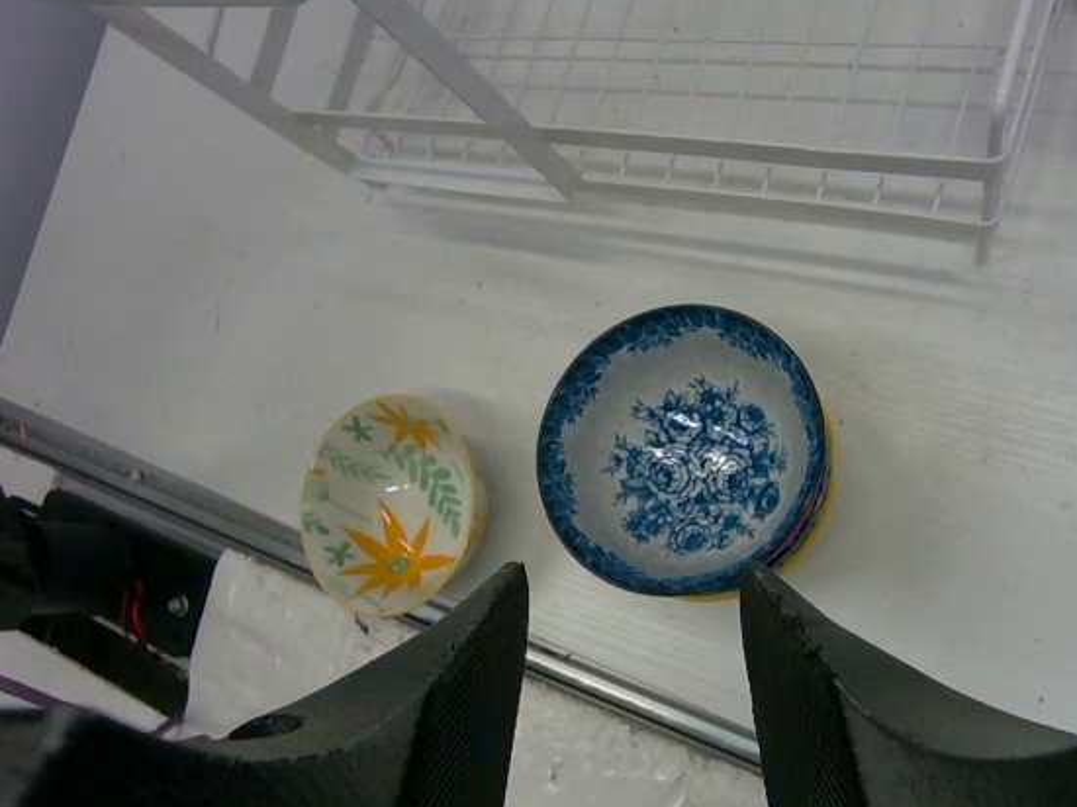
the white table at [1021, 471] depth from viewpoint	13.5in
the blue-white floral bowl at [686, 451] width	4.6in
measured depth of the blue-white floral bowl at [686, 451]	13.3in
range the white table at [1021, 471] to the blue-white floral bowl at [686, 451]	5.9in
